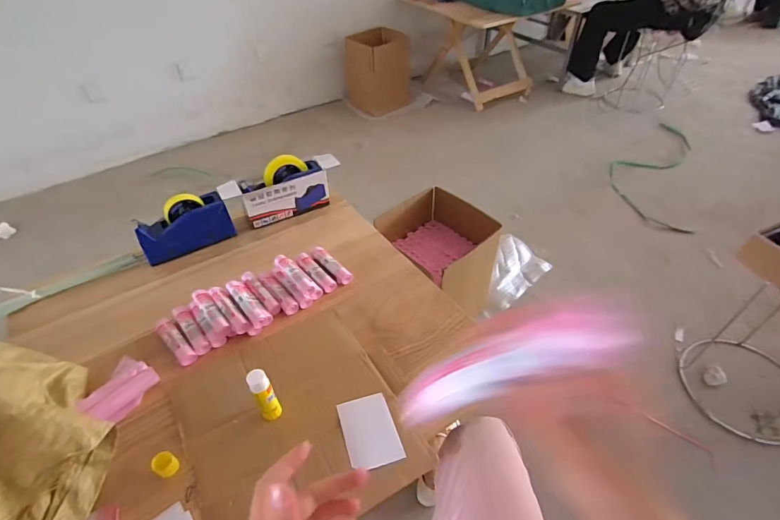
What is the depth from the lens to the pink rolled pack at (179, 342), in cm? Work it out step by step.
Edges: (160, 321), (191, 364)
Real size across the line of sight ~ 10.3 cm
Size in pixels = sqrt((191 - 160)**2 + (364 - 321)**2) = 53 px
Focal length ~ 420 px
Distance = focal length * real size / size in pixels = 420 * 10.3 / 53 = 81.6 cm
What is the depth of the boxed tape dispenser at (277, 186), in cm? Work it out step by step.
Edges: (223, 200), (337, 159)
Real size across the line of sight ~ 30.2 cm
Size in pixels = sqrt((337 - 223)**2 + (200 - 159)**2) = 121 px
Distance = focal length * real size / size in pixels = 420 * 30.2 / 121 = 104.8 cm
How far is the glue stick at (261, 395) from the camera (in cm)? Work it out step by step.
Edges: (252, 370), (276, 419)
Real size across the line of sight ~ 8.7 cm
Size in pixels = sqrt((276 - 252)**2 + (419 - 370)**2) = 55 px
Distance = focal length * real size / size in pixels = 420 * 8.7 / 55 = 66.4 cm
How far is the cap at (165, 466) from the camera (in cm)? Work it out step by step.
Edges: (150, 464), (180, 464)
Real size across the line of sight ~ 4.6 cm
Size in pixels = 180 - 150 = 30 px
Distance = focal length * real size / size in pixels = 420 * 4.6 / 30 = 64.4 cm
